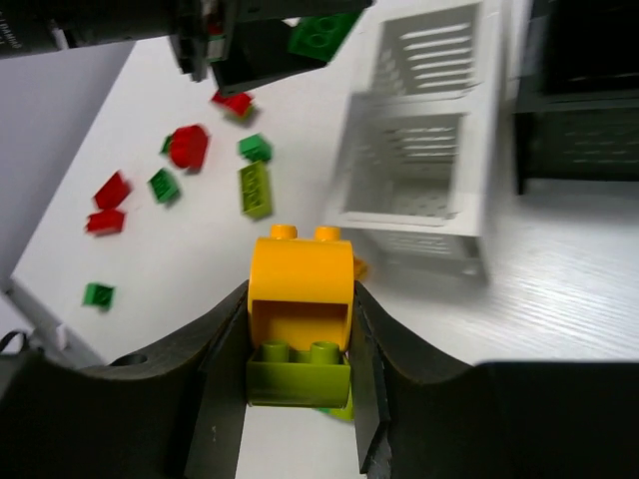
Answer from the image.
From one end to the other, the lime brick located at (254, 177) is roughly 7.1 cm.
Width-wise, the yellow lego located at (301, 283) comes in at 3.2 cm.
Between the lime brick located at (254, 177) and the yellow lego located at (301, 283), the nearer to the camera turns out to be the yellow lego.
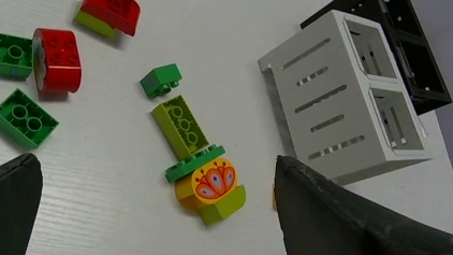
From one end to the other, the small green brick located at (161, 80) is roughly 4.2 cm.
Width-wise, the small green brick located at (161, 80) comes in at 2.9 cm.
